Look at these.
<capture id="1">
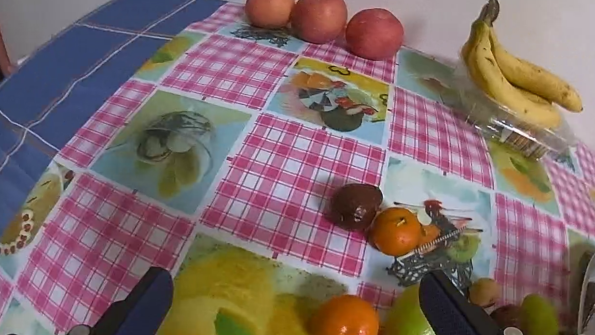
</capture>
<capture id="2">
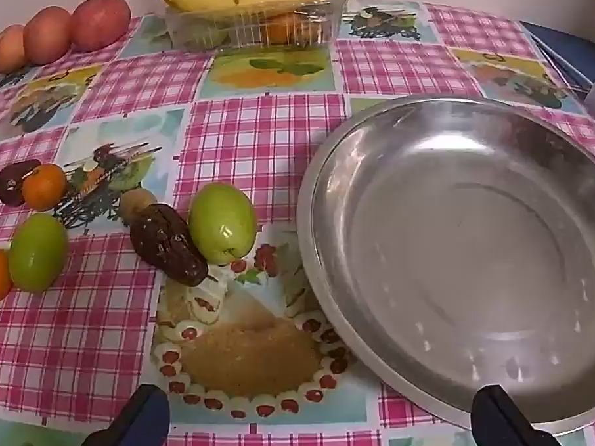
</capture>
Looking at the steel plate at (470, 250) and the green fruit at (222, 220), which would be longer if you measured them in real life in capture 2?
The steel plate
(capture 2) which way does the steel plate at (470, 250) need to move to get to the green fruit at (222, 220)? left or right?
Left
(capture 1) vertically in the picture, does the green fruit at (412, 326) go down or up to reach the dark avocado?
Up
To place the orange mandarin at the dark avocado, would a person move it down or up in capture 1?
Up
